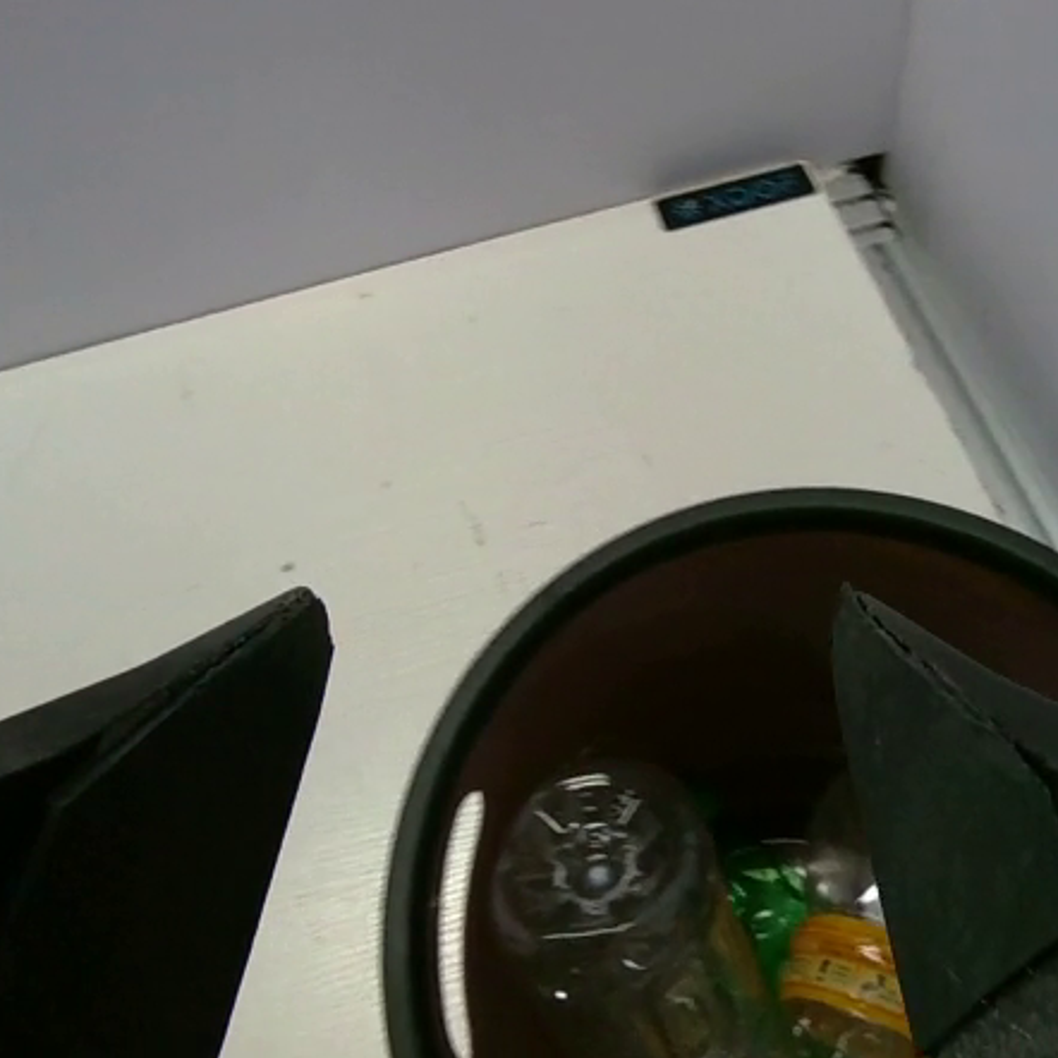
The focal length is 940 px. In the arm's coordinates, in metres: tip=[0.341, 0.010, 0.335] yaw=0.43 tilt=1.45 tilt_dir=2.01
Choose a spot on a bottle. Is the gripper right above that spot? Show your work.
Bottle: pixel (609, 903)
Where the gripper would land: (655, 811)
Offset right in the picture ≈ -0.011 m
Offset up in the picture ≈ -0.025 m
Picture right, in the arm's axes = (cos(yaw), sin(yaw)) = (cos(0.43), sin(0.43)) = (0.909, 0.417)
Picture up, in the arm's axes = (-sin(yaw), cos(yaw)) = (-0.417, 0.909)
Move = offset right × picture right + offset up × picture up = -0.011 × (0.909, 0.417) + (-0.025) × (-0.417, 0.909) = (0.000, -0.027) m
Target = tip + move = (0.341, 0.010) + (0.000, -0.027) = (0.341, -0.017) m
Distance to move = √(0.000² + (-0.027)²) = 0.027 m
Lined up (within 0.02 m)? 0.027 ≥ 0.02, so no
